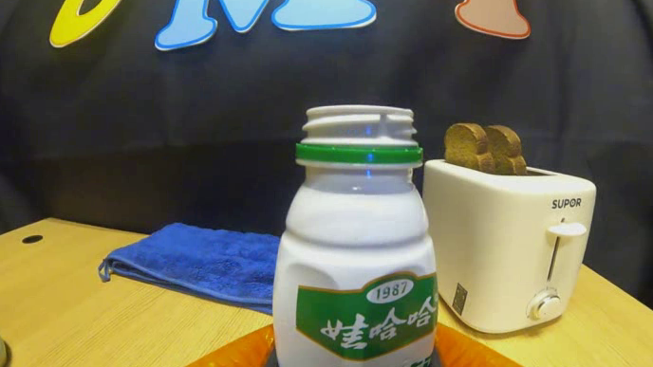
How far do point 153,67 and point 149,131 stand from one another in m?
0.120

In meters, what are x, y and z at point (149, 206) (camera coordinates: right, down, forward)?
(-0.315, 0.043, 0.468)

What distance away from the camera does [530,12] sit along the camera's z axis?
34.8cm

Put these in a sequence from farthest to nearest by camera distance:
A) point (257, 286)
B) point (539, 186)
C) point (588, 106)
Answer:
point (588, 106) > point (257, 286) > point (539, 186)

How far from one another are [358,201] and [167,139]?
448 mm

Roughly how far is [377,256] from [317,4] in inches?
17.02

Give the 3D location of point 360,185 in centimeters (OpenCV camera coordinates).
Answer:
(0.9, 0.1, 7.9)

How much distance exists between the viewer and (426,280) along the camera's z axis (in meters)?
0.079

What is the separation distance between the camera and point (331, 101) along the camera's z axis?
400mm

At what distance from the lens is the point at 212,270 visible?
1.066 feet

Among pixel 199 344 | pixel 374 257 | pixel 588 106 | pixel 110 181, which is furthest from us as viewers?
pixel 110 181

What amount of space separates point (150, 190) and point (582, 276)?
0.691 meters

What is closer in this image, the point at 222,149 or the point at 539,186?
the point at 539,186

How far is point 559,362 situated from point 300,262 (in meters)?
0.260

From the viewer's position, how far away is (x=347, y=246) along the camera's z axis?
0.246 feet

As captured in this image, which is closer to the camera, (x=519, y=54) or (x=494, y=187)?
(x=494, y=187)

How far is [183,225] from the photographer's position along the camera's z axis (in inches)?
18.18

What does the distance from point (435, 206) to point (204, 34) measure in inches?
16.97

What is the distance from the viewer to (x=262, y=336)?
0.113m

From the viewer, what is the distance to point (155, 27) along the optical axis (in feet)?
1.269

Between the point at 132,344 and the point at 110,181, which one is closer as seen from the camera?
the point at 132,344

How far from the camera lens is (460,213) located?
0.844 feet

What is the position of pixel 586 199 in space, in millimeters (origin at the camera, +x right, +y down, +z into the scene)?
(209, 13, 177)
